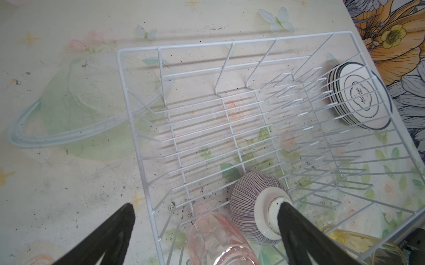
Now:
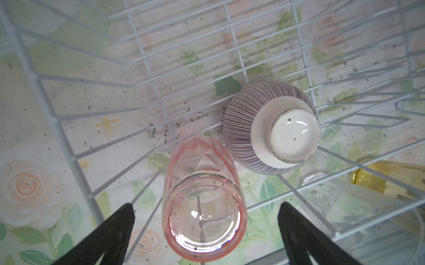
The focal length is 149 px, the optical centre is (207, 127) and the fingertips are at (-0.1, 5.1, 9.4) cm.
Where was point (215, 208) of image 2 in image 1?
out of view
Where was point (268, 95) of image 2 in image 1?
[261, 184]
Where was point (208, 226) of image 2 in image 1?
out of view
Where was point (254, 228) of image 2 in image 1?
out of view
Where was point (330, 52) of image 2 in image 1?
[291, 151]
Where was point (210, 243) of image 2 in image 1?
out of view
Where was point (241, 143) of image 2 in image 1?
[246, 220]
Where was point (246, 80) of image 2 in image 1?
[244, 170]
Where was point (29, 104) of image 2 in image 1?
[72, 184]
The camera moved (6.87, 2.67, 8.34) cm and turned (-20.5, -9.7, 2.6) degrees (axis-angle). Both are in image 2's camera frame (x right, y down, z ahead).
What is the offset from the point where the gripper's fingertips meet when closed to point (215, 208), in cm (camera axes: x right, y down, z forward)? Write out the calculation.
In image 1: out of view, so can't triangulate
Depth by eye ≈ 10.9 cm
Right of the camera ≈ 0.6 cm
Down from the camera ≈ 5.5 cm
From the fingertips = (right, down, depth) − fingertips = (0.6, 5.5, 10.9) − (-0.1, 5.1, 9.4) = (0.7, 0.4, 1.5) cm
Is that point where the fingertips would close? maybe
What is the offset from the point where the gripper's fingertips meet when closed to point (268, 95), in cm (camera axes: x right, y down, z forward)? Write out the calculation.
In image 1: (261, 184)
Lens distortion: small, but non-square pixels can throw off triangulation
Depth by eye ≈ 15.2 cm
Right of the camera ≈ 6.3 cm
Down from the camera ≈ -3.1 cm
From the fingertips = (right, down, depth) − fingertips = (6.3, -3.1, 15.2) − (-0.1, 5.1, 9.4) = (6.4, -8.2, 5.8) cm
Is that point where the fingertips would close? no
